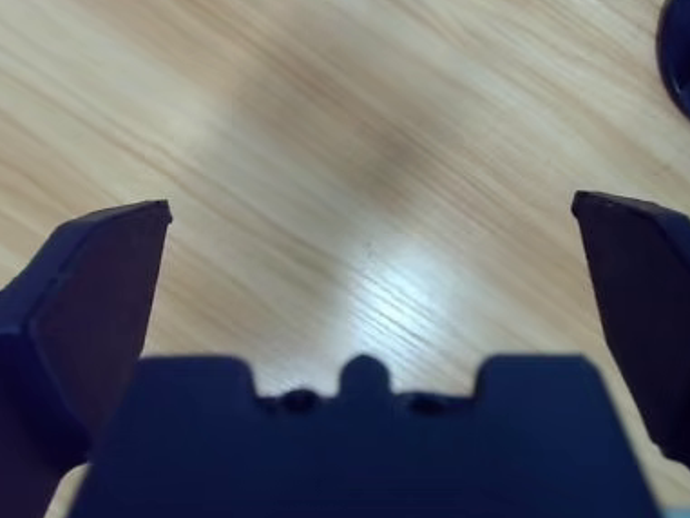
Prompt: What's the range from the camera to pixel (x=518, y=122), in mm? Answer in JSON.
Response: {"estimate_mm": 295}

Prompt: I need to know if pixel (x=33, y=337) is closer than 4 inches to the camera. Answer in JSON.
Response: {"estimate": true}

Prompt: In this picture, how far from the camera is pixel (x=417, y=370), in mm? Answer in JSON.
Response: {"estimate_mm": 305}

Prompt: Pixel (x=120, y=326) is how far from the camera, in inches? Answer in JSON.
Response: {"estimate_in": 3.8}

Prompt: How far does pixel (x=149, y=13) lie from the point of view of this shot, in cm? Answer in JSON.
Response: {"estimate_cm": 28.7}

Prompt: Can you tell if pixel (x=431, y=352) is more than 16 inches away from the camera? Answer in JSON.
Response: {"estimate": false}

